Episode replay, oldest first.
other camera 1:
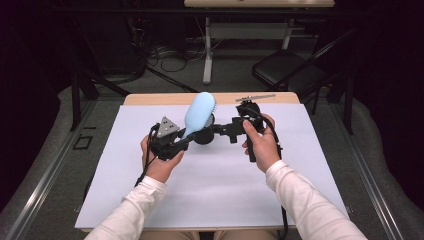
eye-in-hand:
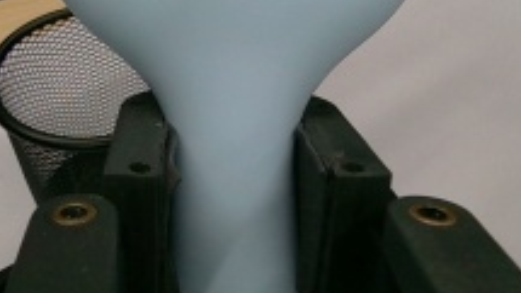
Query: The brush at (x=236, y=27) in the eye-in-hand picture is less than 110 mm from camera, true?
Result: yes
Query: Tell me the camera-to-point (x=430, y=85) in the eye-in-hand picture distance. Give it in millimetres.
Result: about 377 mm
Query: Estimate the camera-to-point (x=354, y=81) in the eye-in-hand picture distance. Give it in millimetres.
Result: about 372 mm
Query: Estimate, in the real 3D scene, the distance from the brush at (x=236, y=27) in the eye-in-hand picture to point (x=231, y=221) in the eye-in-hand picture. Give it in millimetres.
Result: about 32 mm
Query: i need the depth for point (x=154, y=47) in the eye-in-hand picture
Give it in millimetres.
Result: about 86 mm
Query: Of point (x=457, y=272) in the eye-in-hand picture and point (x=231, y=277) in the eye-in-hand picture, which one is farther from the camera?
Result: point (x=231, y=277) in the eye-in-hand picture
